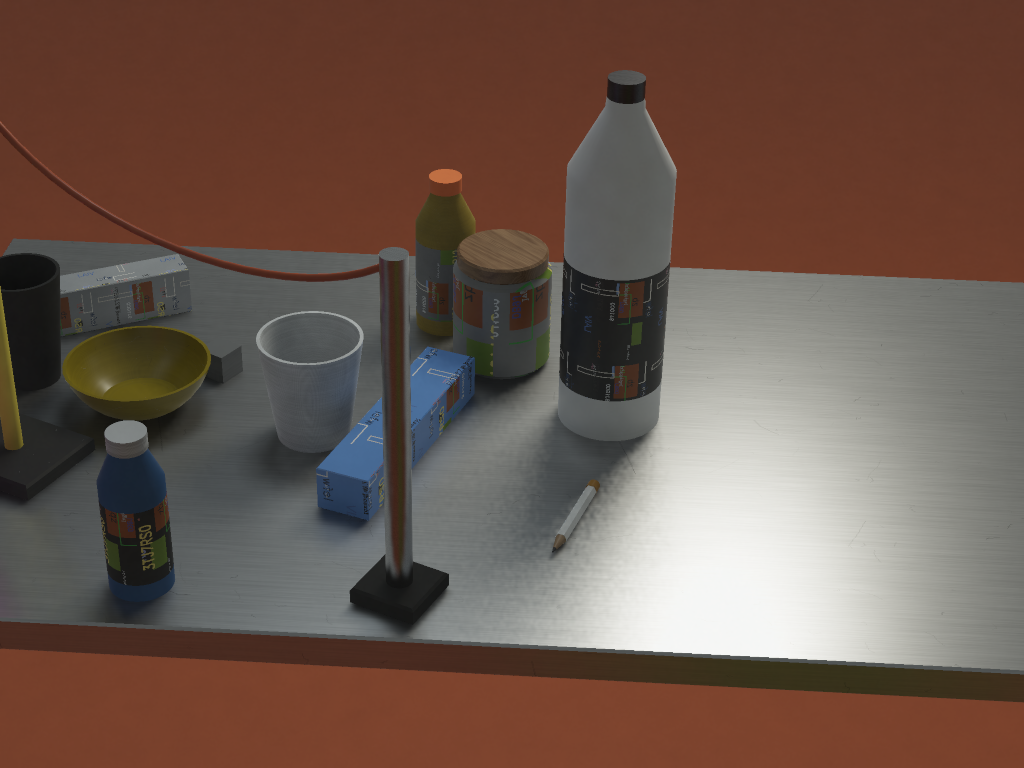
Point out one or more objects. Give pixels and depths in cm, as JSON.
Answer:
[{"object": "bottle", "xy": [439, 250], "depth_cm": 164.9}]

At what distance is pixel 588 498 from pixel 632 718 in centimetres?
112.2

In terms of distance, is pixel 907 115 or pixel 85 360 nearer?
pixel 85 360

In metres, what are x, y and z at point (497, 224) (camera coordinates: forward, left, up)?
(3.792, 0.030, 0.331)

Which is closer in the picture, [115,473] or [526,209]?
[115,473]

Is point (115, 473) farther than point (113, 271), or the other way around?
point (113, 271)

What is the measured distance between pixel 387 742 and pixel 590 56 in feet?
8.281

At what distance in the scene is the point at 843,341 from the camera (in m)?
1.701

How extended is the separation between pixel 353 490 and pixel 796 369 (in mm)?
452

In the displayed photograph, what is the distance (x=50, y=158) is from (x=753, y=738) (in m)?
2.264

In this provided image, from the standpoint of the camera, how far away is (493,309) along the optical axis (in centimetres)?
158.8

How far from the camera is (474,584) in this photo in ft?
4.528

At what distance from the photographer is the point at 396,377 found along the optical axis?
125.4cm

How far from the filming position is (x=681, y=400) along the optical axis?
1.608m

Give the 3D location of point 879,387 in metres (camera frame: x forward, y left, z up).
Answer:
(1.633, -0.328, -0.003)

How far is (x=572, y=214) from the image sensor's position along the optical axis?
146.4 cm

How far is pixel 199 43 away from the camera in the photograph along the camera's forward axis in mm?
4621

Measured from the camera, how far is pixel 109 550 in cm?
133.9
